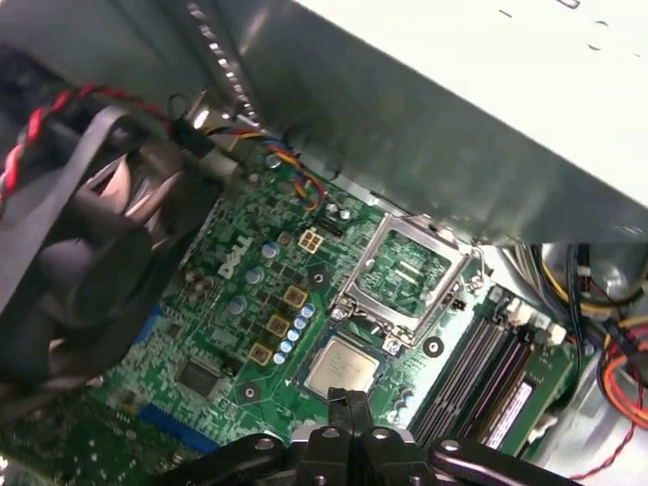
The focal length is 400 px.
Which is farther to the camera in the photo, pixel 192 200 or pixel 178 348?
pixel 178 348

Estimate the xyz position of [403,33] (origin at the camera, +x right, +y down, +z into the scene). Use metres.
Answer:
(0.017, -0.045, 0.083)

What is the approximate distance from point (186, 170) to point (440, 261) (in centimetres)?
14.5

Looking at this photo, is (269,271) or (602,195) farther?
(269,271)

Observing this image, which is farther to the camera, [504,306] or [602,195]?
[504,306]

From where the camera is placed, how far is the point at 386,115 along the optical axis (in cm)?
11.6

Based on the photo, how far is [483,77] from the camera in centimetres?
8.3

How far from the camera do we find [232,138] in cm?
19.7

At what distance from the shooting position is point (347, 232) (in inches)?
8.88

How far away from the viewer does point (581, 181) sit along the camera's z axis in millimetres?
88

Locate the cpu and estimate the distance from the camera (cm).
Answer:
(342, 366), 21.9 cm

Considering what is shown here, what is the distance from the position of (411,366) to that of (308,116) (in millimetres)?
146

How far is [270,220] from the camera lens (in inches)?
8.89

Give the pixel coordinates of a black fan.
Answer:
(92, 253)

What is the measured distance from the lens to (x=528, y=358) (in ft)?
0.703

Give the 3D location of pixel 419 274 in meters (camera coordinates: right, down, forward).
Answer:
(0.054, 0.015, 0.225)

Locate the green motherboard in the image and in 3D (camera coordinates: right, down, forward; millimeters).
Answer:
(232,334), at (-52, 49, 225)

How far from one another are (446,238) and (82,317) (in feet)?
0.514

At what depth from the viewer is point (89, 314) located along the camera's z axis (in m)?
0.124

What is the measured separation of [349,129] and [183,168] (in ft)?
0.203
